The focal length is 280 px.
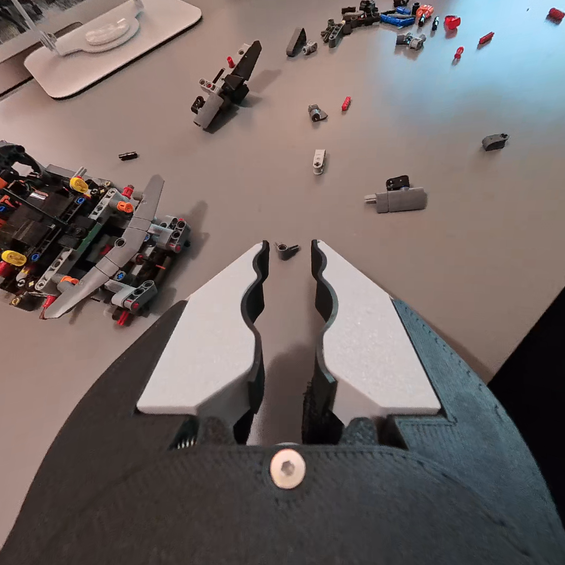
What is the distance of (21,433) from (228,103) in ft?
1.000

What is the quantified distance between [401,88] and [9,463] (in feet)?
1.301

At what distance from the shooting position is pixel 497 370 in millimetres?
147

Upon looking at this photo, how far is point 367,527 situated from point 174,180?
0.871 ft

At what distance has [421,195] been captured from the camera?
0.190 meters

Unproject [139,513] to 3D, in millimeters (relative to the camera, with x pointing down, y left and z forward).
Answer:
(36, 22, 46)

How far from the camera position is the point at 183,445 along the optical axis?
6.2cm

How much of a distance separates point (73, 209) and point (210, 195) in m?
0.096

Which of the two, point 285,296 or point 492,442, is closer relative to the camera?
point 492,442

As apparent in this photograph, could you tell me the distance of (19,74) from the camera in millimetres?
390

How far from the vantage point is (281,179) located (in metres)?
0.228

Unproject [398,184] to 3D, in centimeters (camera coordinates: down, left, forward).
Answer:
(-7.1, -8.3, 19.6)

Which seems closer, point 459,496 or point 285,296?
point 459,496

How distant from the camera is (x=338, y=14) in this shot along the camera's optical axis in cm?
31.8

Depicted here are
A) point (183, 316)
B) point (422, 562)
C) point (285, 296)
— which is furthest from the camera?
point (285, 296)

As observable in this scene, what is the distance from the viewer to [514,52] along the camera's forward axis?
24.2 centimetres

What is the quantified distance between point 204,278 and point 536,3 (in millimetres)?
420

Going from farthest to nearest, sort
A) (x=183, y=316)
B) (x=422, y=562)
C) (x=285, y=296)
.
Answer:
(x=285, y=296) → (x=183, y=316) → (x=422, y=562)

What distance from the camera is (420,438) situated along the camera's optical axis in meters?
0.058

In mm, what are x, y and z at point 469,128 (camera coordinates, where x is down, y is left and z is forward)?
(-123, -148, 216)

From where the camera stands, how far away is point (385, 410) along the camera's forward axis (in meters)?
0.063

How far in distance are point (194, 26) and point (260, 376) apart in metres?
0.478

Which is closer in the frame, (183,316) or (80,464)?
(80,464)
